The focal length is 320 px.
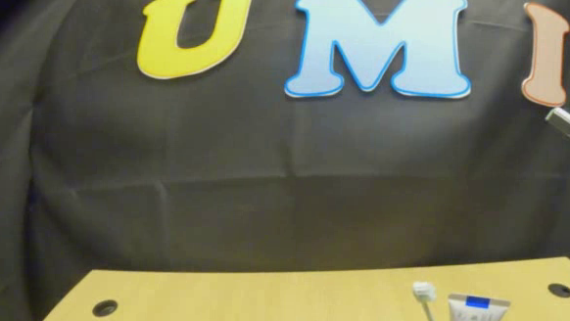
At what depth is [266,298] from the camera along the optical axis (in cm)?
49.6

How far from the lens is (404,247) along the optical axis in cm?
65.5

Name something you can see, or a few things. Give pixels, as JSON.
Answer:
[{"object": "toothbrush", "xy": [430, 313]}]

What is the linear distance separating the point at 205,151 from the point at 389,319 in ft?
1.823

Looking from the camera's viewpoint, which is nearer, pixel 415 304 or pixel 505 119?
pixel 415 304

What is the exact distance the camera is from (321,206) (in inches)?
26.85

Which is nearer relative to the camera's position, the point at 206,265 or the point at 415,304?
the point at 415,304

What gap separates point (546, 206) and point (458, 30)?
0.588 metres

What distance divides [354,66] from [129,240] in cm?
71.7

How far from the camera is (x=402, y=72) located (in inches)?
26.50

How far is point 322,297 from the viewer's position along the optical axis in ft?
1.594

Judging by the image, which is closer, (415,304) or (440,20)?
(415,304)

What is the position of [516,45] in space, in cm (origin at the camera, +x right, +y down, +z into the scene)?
(55.8, -41.2, 63.6)

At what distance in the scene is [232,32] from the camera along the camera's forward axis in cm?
72.3

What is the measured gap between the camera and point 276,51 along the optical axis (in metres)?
0.713

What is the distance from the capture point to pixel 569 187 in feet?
1.954

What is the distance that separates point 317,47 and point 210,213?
0.493 meters

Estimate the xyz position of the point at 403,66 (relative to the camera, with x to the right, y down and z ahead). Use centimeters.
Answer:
(25.2, -26.5, 67.5)
